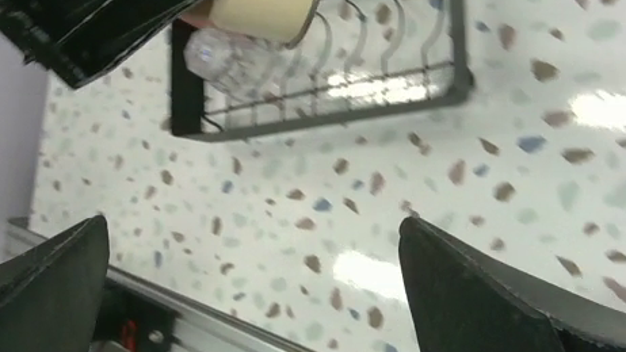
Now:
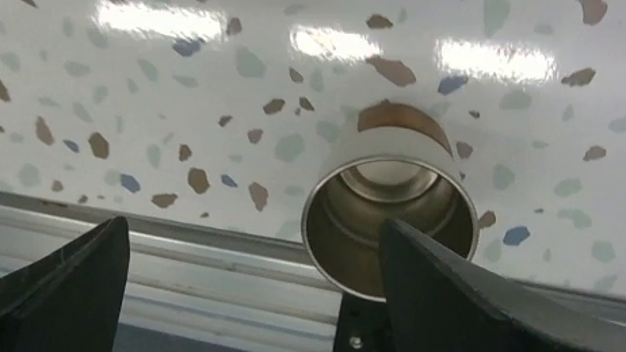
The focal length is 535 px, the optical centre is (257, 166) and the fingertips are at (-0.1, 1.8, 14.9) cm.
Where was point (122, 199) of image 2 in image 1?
out of view
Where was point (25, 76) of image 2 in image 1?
[335, 258]
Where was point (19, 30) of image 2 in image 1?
[342, 227]
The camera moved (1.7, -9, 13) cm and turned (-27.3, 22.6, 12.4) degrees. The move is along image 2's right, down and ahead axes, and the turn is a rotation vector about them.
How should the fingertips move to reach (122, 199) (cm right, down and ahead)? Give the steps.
Match in image 1: out of view, so can't triangulate
Depth by eye ~ 36.9 cm
Right of the camera = (x - centre x) * depth / focal length = (122 - 257) * 36.9 / 535 = -9.3 cm
Down from the camera = (y - centre y) * depth / focal length = (199 - 166) * 36.9 / 535 = 2.3 cm
From the fingertips = (right, down, depth) - fingertips = (-9.3, 2.3, 36.9) - (-0.1, 1.8, 14.9) = (-9.2, 0.5, 22.0) cm
Would closing now pinch that exact spot? no
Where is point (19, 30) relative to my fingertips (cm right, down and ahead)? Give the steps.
Match in image 1: (342, 227)
Lens distortion: small
Corrected for the turn = (342, 227) rotated by (27.3, -22.6, -12.4) degrees = (106, -37)
Disparity in x = 106 - 19 = 87 px
Pixels from centre = 106 - 257 = -151 px
Depth = (focal length * move right - pixels from centre * move ahead) / disparity = (535 * 1.7 - (-151) * 13) / 87 = (909.5 - (-1963)) / 87 = 2872.5 / 87 = 33.0 cm
Right of the camera ~ -14.8 cm
Down from the camera ~ -8.5 cm
From the fingertips = (right, down, depth) - fingertips = (-14.8, -8.5, 33.0) - (-0.1, 1.8, 14.9) = (-14.7, -10.3, 18.1) cm
Would closing now pinch that exact spot? no
